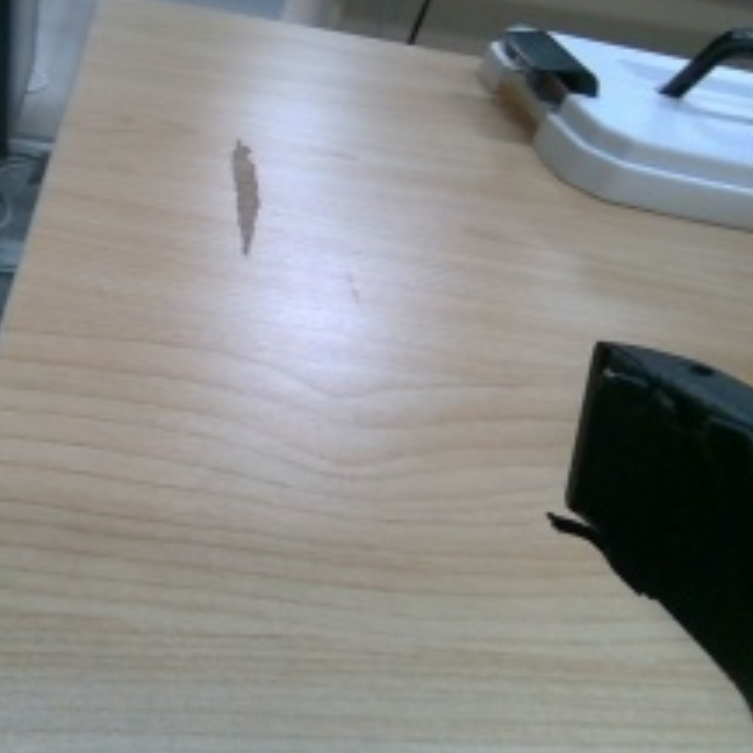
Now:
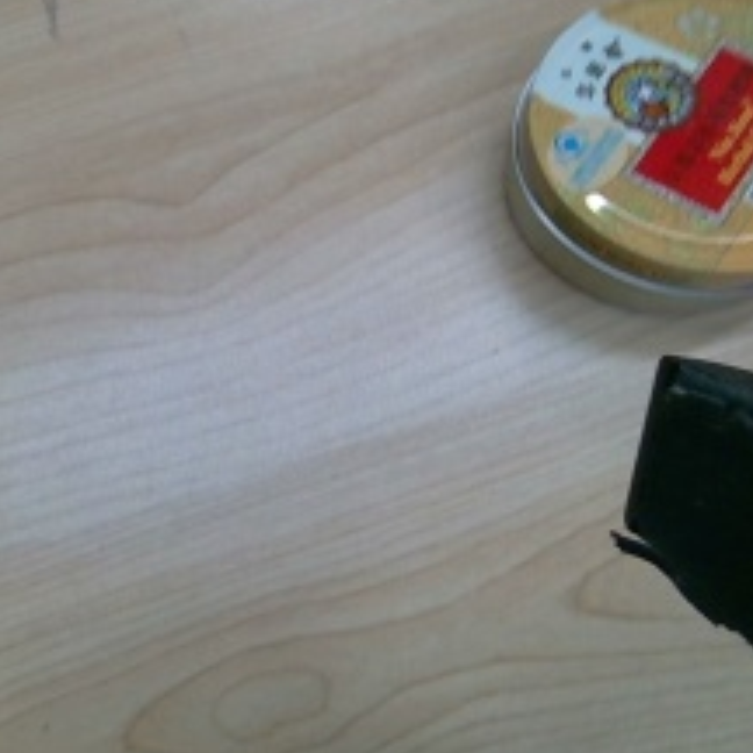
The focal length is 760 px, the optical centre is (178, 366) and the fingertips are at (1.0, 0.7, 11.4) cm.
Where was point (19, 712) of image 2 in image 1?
out of view
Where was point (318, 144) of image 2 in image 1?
[467, 402]
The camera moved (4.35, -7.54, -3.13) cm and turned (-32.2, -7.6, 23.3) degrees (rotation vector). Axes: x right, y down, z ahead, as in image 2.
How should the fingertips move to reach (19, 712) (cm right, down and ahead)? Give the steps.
In image 1: out of view, so can't triangulate
Depth ≈ 16.3 cm
Right of the camera = (x - centre x) · depth / focal length = (19 - 178) · 16.3 / 760 = -3.4 cm
Down from the camera = (y - centre y) · depth / focal length = (712 - 366) · 16.3 / 760 = 7.4 cm
Offset = (right, down, depth) - fingertips = (-3.4, 7.4, 16.3) - (1.0, 0.7, 11.4) = (-4.4, 6.7, 4.9) cm
If I closed now, would that point be between the fingertips? no
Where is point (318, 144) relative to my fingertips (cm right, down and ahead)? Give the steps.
In image 1: (467, 402)
Lens distortion: small
With the camera's turn undone = (467, 402) rotated by (32.2, 7.6, -23.3) degrees = (549, -256)
Shift in y = -256 - 144 = -400 px
Pixels from centre = -256 - 366 = -622 px
Depth = (focal length · move down - pixels from centre · move ahead) / shift = (760 · (-7.54) - (-622) · (-3.13)) / (-400) = (-5730.4 - 1946.86) / (-400) = -7677.26 / (-400) = 19.2 cm
Right of the camera = (x - centre x) · depth / focal length = (318 - 178) · 19.2 / 760 = 3.5 cm
Down from the camera = (y - centre y) · depth / focal length = (144 - 366) · 19.2 / 760 = -5.6 cm
Offset = (right, down, depth) - fingertips = (3.5, -5.6, 19.2) - (1.0, 0.7, 11.4) = (2.5, -6.3, 7.8) cm
If I closed now, would that point be between the fingertips? no
